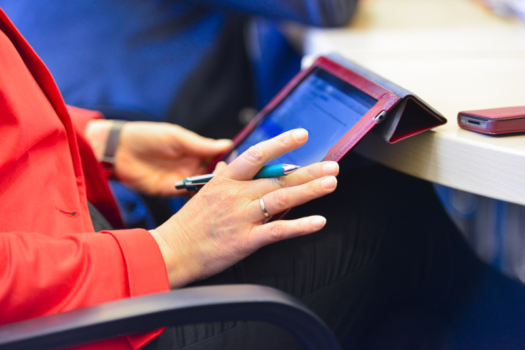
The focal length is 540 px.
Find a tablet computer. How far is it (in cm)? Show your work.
Location: (334, 114)
Edges: (210, 165), (419, 98)
Size in the image = √((419 - 210)² + (165 - 98)²) = 219 px
True size ≈ 23.5 cm
Distance from the camera = focal length × true size / size in the image = 540 × 23.5 / 219 = 57.9 cm
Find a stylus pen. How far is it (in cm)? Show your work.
Location: (260, 174)
Edges: (175, 185), (300, 166)
Size in the image = √((300 - 175)² + (185 - 166)²) = 126 px
True size ≈ 12.7 cm
Distance from the camera = focal length × true size / size in the image = 540 × 12.7 / 126 = 54.4 cm
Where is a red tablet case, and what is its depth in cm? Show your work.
Location: (373, 86)
Edges: (210, 164), (436, 111)
Size in the image = √((436 - 210)² + (164 - 111)²) = 232 px
True size ≈ 22.4 cm
Distance from the camera = focal length × true size / size in the image = 540 × 22.4 / 232 = 52.1 cm
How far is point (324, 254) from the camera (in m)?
0.578
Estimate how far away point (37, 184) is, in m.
0.543
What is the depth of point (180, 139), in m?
0.769
